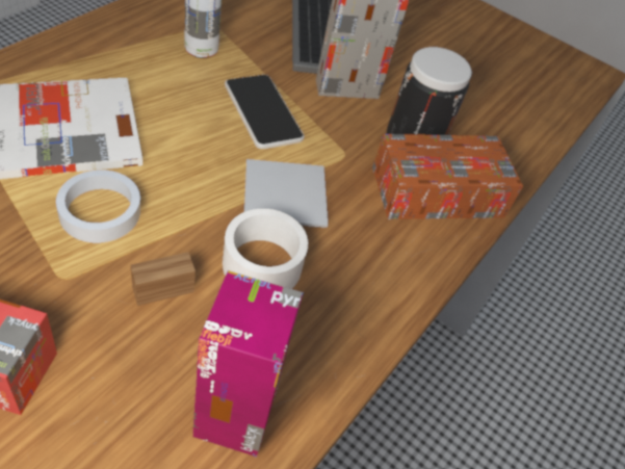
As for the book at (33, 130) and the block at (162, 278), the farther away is the book.
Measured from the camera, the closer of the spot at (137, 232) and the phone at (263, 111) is the spot at (137, 232).
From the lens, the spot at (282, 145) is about 90 cm away.
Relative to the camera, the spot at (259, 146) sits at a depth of 88 cm.
